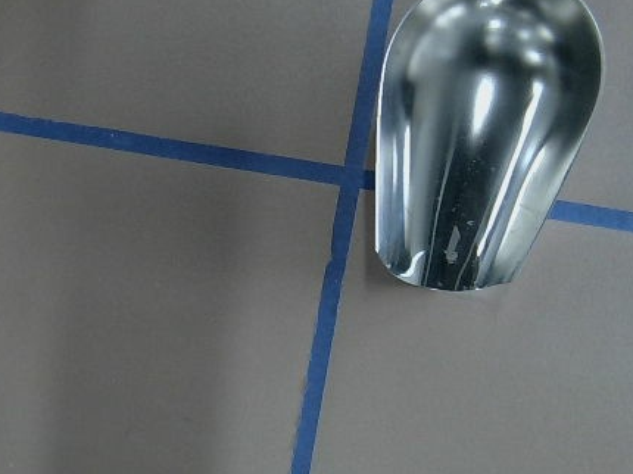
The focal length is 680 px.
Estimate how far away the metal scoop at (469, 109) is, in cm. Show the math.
Actual size: about 9.4 cm
Endpoints: (382, 76), (577, 151)
Size in the image = sqrt((577 - 382)^2 + (151 - 76)^2) = 209 px
Distance = focal length * actual size / size in the image = 680 * 9.4 / 209 = 30.6 cm
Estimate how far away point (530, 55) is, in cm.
29.8
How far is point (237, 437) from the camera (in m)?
0.356
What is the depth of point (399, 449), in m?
0.352
